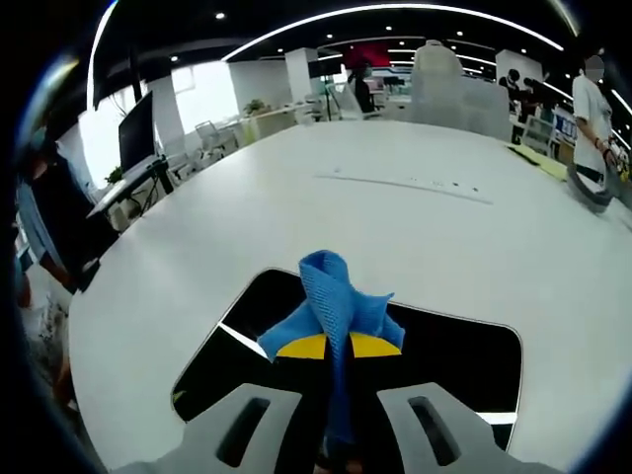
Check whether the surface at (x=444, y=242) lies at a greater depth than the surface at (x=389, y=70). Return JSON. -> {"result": false}
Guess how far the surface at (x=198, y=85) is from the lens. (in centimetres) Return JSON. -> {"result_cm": 301.6}
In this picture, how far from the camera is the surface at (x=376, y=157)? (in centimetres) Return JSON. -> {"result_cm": 39.2}
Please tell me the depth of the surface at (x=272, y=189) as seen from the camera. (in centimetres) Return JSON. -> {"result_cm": 33.9}
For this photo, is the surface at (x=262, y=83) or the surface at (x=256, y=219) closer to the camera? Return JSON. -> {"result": "surface at (x=256, y=219)"}
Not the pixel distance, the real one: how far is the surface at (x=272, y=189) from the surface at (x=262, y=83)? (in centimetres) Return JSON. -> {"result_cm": 608.8}
